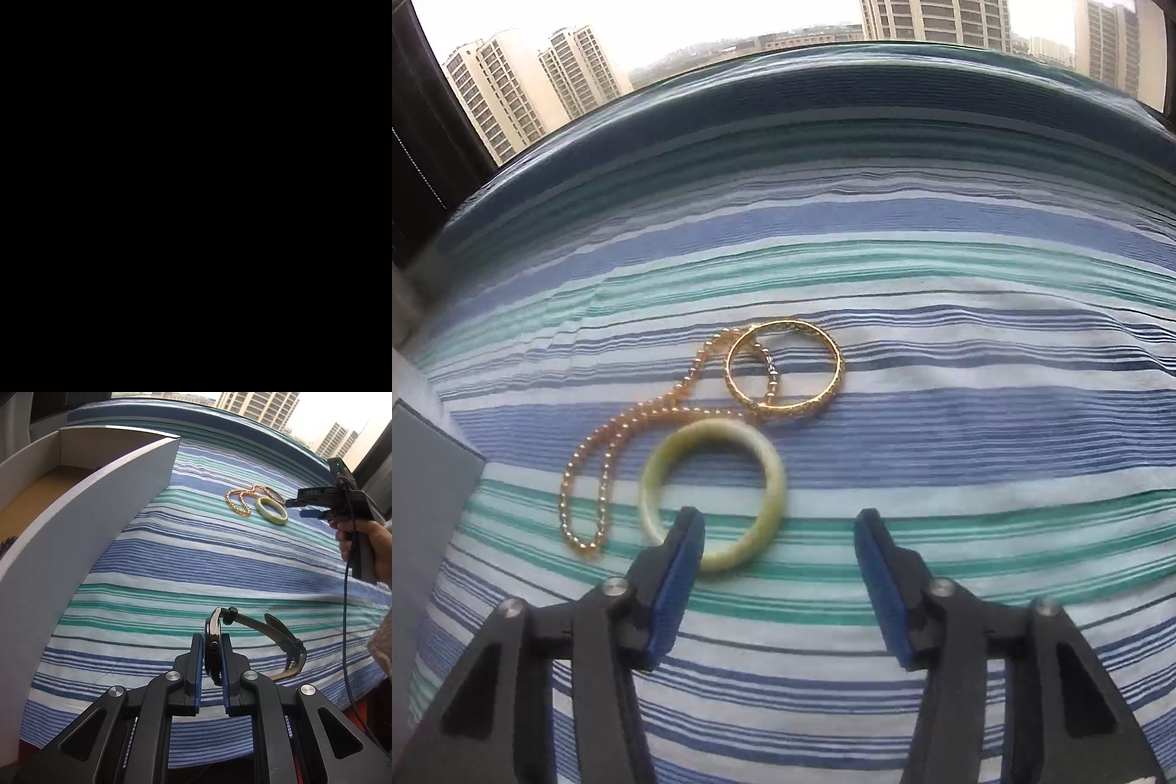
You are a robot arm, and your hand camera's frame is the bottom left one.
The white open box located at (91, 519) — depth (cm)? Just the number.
14.7
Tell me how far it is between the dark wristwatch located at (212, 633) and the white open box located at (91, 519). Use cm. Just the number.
14.9
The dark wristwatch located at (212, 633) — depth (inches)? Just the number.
4.1
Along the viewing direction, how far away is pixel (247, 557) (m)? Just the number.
0.260
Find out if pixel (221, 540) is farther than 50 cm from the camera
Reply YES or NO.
NO
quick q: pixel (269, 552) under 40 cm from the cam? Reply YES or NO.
YES
